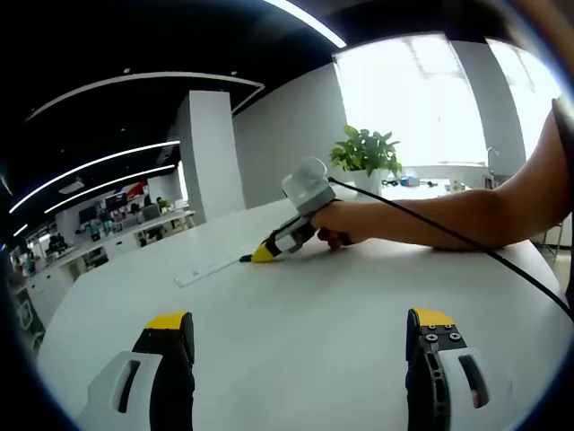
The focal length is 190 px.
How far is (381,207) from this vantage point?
0.853 feet

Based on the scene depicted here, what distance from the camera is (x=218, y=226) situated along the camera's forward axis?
2.307 ft

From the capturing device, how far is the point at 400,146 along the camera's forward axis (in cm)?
179.3

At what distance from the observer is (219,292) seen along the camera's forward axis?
245 millimetres

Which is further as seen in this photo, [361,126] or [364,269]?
[361,126]

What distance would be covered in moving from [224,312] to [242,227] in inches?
17.37

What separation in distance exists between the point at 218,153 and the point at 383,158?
87.78 inches

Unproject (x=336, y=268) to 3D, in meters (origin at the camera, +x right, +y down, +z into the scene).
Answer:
(0.060, 0.063, 0.268)

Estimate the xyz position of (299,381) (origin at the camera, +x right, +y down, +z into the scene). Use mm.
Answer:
(3, 115, 106)

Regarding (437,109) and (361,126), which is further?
(361,126)

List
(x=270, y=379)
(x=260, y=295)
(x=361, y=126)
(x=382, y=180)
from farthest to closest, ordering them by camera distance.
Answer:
(x=361, y=126) → (x=382, y=180) → (x=260, y=295) → (x=270, y=379)

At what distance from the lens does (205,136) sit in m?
2.16

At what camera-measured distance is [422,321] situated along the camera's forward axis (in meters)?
0.08

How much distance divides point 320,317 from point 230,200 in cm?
251.0

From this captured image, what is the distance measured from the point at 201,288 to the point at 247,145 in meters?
3.32

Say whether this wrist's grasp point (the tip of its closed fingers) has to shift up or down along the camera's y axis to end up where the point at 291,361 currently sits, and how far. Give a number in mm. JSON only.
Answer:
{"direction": "down", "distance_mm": 60}

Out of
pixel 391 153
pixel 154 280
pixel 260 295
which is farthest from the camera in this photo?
pixel 391 153

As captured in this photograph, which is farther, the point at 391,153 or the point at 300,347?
the point at 391,153

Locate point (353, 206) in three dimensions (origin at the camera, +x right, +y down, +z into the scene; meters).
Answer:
(0.088, -0.030, 0.278)

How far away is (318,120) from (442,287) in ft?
8.30

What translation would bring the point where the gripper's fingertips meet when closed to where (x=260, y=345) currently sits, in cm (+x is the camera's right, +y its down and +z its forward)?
(-3.0, 5.9, 2.3)

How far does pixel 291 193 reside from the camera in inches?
11.36

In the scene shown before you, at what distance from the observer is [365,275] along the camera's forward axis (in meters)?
0.24

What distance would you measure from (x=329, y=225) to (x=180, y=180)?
5.18 meters

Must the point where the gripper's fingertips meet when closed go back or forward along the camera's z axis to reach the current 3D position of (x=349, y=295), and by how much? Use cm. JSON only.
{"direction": "forward", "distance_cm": 7.8}

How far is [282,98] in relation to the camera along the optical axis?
2.43m

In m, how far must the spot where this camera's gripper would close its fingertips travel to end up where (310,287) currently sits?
0.11
